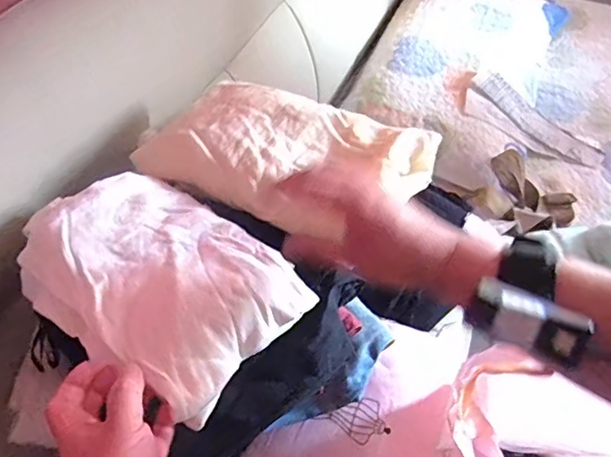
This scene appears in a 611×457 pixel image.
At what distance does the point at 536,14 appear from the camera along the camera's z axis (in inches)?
53.65

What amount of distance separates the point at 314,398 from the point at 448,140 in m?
0.725

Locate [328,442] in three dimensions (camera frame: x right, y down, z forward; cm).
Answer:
(2.5, 23.2, 56.5)

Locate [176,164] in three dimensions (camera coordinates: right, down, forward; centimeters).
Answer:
(-13.6, -6.7, 54.9)

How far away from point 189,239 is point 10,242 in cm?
20.1

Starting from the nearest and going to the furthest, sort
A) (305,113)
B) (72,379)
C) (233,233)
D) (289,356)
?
(72,379)
(289,356)
(233,233)
(305,113)

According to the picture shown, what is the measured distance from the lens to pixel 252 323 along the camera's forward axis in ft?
1.388

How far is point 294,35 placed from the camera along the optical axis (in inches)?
39.87

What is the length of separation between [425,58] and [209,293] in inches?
38.05

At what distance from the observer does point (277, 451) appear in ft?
1.806

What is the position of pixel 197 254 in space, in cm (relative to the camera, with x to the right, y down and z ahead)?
(-9.6, 2.3, 46.4)

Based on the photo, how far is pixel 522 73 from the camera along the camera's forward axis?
1290 millimetres

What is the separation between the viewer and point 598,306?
1.080 ft

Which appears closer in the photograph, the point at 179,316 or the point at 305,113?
the point at 179,316

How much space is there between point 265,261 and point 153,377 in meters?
0.130

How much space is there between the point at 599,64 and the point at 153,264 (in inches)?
53.68

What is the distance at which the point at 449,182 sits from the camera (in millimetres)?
1060

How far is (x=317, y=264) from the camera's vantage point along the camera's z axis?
0.494m

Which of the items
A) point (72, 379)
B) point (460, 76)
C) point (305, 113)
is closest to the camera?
point (72, 379)

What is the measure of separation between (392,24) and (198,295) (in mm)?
1089

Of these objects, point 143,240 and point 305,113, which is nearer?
point 143,240

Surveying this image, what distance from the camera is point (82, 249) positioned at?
18.15 inches

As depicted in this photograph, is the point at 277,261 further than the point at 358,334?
No
